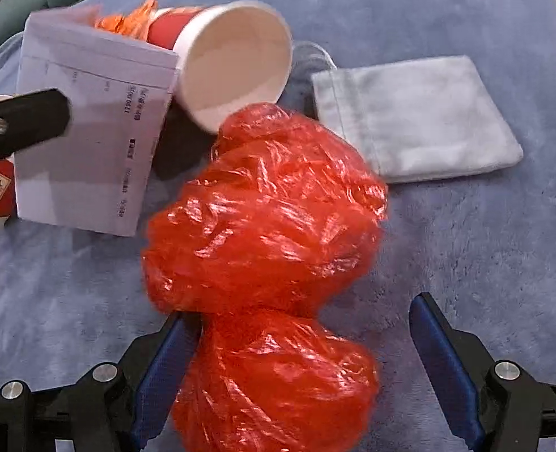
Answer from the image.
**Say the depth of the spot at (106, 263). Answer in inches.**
7.2

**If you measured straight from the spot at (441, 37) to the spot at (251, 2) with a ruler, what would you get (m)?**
0.127

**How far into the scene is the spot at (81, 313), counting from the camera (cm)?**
17.7

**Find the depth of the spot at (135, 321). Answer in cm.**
16.7

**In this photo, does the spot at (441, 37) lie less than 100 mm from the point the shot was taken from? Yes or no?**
No

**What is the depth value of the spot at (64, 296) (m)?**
0.184

